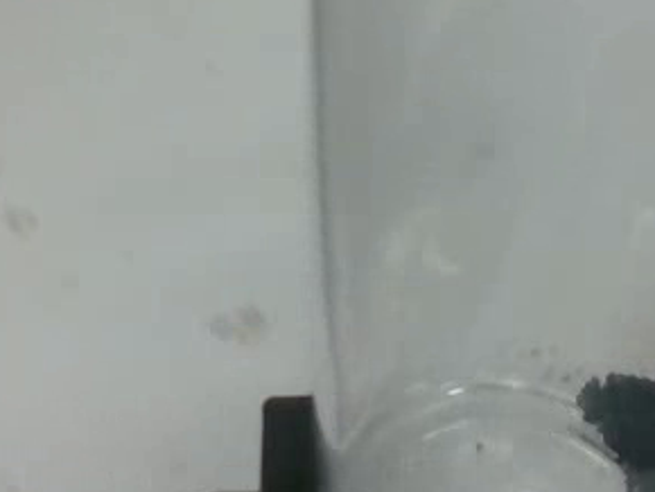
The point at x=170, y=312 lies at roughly 19.6 in from the camera.
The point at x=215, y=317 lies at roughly 19.3 in from the camera.
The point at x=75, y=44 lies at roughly 23.3 in from the camera.
